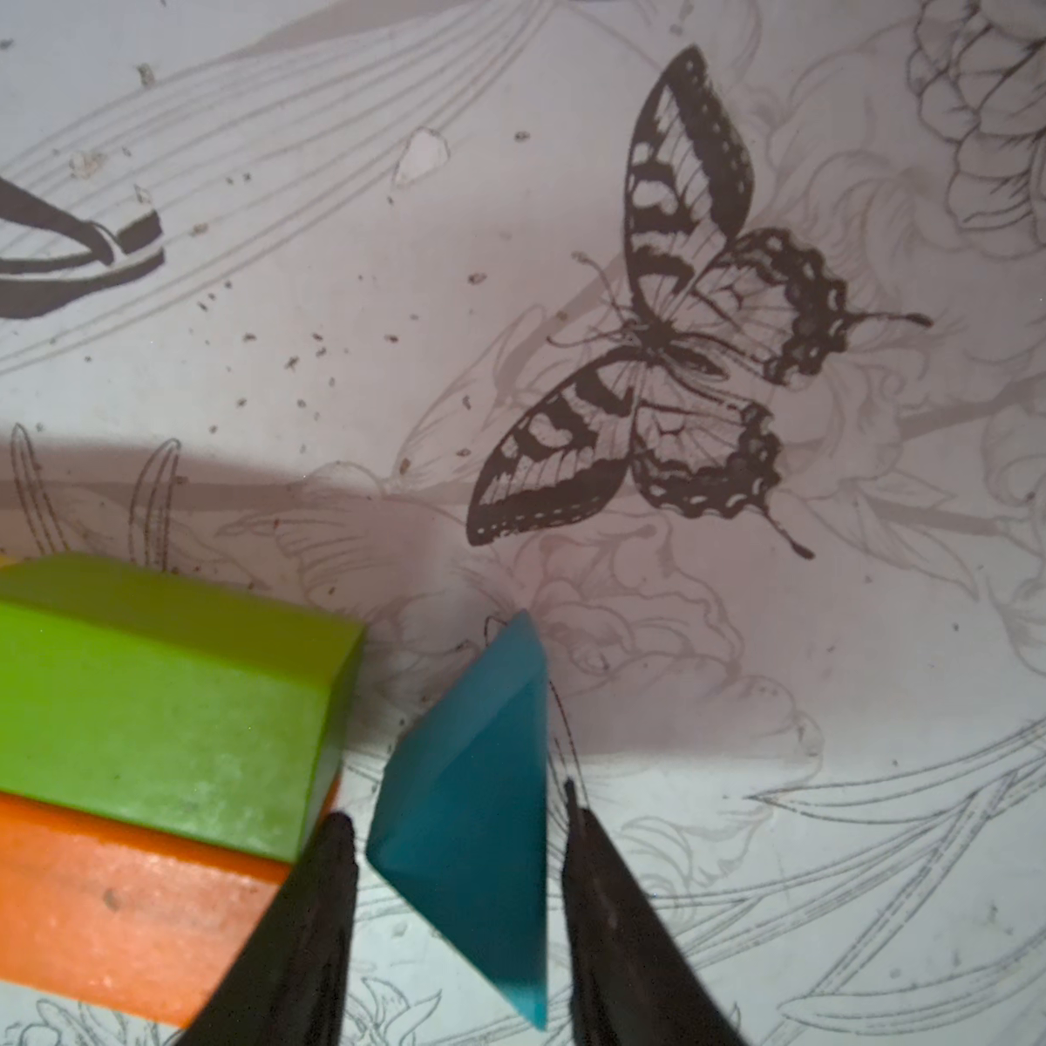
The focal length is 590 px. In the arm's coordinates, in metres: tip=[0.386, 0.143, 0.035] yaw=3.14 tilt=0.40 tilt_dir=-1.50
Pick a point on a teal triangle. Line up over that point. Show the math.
Teal triangle: pixel (466, 817)
Spot straight below the gripper: (460, 847)
Gap right in the image ≈ 0.001 m
Gap up in the image ≈ 0.008 m
Image right, in the arm's axes = (cos(yaw), sin(yaw)) = (cos(3.14), sin(3.14)) = (-1.000, 0.002)
Image up, in the arm's axes = (-sin(yaw), cos(yaw)) = (-0.002, -1.000)
Move = gap right × image right + gap up × image up = 0.001 × (-1.000, 0.002) + 0.008 × (-0.002, -1.000) = (-0.001, -0.008) m
Target = tip + move = (0.386, 0.143) + (-0.001, -0.008) = (0.385, 0.135) m
Distance to move = √((-0.001)² + (-0.008)²) = 0.008 m
Lined up already (within 0.02 m)? 0.008 < 0.02, so yes
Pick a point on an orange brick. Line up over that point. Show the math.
Orange brick: pixel (86, 898)
Spot straight below the gripper: (460, 847)
Gap right in the image ≈ -0.059 m
Gap up in the image ≈ -0.007 m
Image right, in the arm's axes = (cos(yaw), sin(yaw)) = (cos(3.14), sin(3.14)) = (-1.000, 0.002)
Image up, in the arm's axes = (-sin(yaw), cos(yaw)) = (-0.002, -1.000)
Move = gap right × image right + gap up × image up = -0.059 × (-1.000, 0.002) + (-0.007) × (-0.002, -1.000) = (0.059, 0.007) m
Target = tip + move = (0.386, 0.143) + (0.059, 0.007) = (0.445, 0.150) m
Distance to move = √(0.059² + 0.007²) = 0.059 m
Lined up already (within 0.02 m)? 0.059 ≥ 0.02, so no
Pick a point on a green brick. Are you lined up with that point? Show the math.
Green brick: pixel (143, 699)
Spot straight below the gripper: (460, 847)
Gap right in the image ≈ -0.048 m
Gap up in the image ≈ 0.024 m
Image right, in the arm's axes = (cos(yaw), sin(yaw)) = (cos(3.14), sin(3.14)) = (-1.000, 0.002)
Image up, in the arm's axes = (-sin(yaw), cos(yaw)) = (-0.002, -1.000)
Move = gap right × image right + gap up × image up = -0.048 × (-1.000, 0.002) + 0.024 × (-0.002, -1.000) = (0.048, -0.024) m
Target = tip + move = (0.386, 0.143) + (0.048, -0.024) = (0.434, 0.119) m
Distance to move = √(0.048² + (-0.024)²) = 0.054 m
Lined up (within 0.02 m)? 0.054 ≥ 0.02, so no
